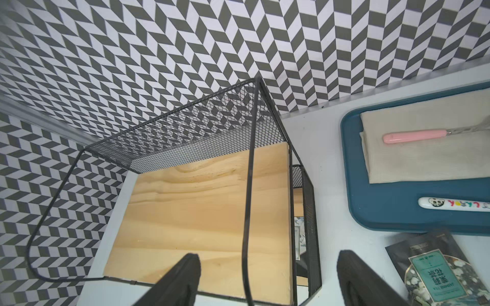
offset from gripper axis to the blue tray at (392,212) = 8.8 in to the right; 4.4 in down
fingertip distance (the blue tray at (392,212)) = 11.6 in
